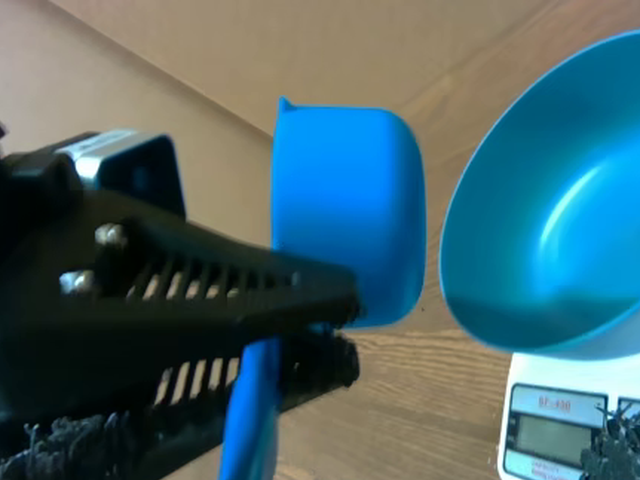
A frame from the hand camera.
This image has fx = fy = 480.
**Question:** Does the end effector have to travel left to line up with the display?
**Answer:** No

**Question:** Does the end effector have to travel left to line up with the blue bowl @ (611, 208)?
**Answer:** No

